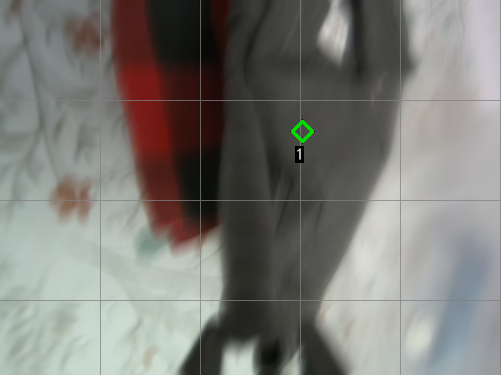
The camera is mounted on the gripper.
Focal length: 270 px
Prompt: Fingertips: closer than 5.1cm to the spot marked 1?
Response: No.

